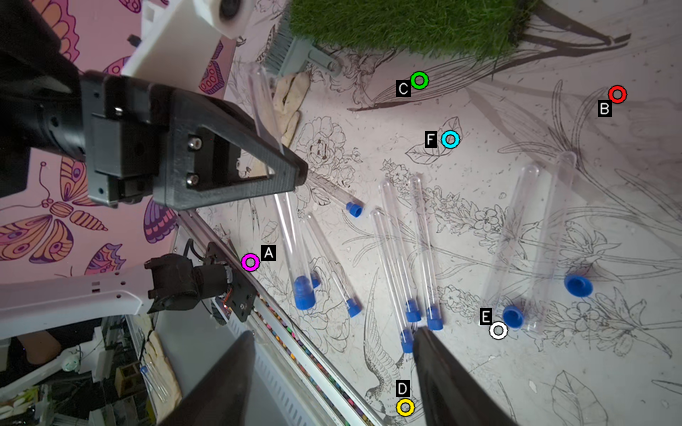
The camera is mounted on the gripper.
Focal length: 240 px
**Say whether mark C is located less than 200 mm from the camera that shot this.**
nope

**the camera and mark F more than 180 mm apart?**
yep

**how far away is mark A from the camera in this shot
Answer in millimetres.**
Maybe 485 mm.

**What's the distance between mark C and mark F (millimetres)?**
roughly 83 mm

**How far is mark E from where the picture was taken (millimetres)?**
About 233 mm from the camera.

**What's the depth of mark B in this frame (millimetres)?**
I'd estimate 195 mm.

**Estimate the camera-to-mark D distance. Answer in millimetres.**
Roughly 283 mm from the viewpoint.

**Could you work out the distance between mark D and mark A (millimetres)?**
roughly 346 mm

